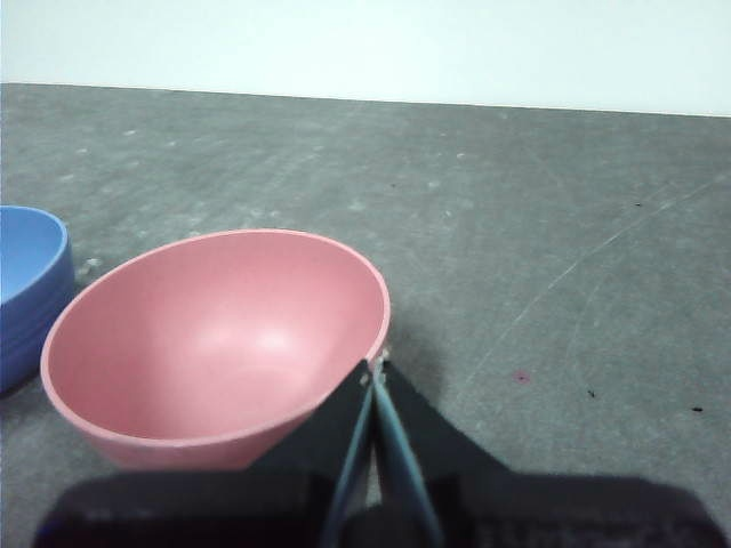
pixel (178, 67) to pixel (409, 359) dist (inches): 27.6
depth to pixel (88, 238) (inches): 17.0
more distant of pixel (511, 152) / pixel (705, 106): pixel (705, 106)
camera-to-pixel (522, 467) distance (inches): 9.7
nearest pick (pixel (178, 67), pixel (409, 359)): pixel (409, 359)
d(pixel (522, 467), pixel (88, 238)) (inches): 15.0
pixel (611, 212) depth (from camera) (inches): 17.8
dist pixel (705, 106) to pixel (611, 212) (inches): 13.9
